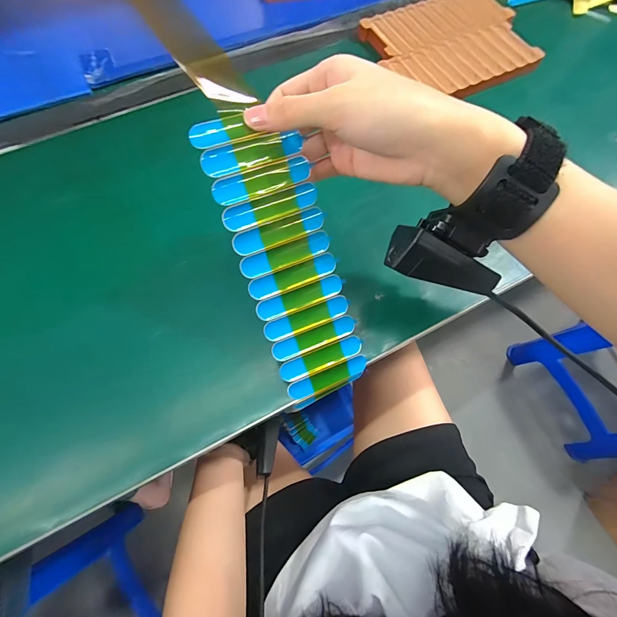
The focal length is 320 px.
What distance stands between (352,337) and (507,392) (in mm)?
1006

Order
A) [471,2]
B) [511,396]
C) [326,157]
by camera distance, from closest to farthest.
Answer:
[326,157]
[471,2]
[511,396]

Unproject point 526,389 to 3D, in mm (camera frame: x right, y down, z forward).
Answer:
(674, 251, 983)

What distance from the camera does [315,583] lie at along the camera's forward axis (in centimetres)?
31.2

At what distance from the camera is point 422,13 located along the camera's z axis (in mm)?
389

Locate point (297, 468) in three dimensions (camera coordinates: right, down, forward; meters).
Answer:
(-0.016, 0.233, 0.464)

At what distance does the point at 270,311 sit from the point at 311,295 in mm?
31

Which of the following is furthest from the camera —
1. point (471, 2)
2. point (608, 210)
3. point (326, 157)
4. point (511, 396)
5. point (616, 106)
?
point (511, 396)

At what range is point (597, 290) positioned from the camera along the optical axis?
0.176m

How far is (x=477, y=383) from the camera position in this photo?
950 millimetres

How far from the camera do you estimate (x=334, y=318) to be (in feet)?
0.753

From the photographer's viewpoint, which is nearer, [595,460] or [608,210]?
[608,210]

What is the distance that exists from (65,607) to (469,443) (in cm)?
119.6

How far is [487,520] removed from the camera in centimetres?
34.1

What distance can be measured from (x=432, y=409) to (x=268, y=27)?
0.539 metres

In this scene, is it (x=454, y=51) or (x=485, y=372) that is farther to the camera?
(x=485, y=372)

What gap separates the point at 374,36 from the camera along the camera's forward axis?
374 millimetres

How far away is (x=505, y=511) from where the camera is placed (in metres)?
0.352

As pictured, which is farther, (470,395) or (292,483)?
(470,395)

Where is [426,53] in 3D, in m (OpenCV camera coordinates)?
(0.134, -0.290, 0.361)

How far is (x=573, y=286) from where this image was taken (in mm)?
184

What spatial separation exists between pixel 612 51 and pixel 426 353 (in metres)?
0.751

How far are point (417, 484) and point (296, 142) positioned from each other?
0.376 m
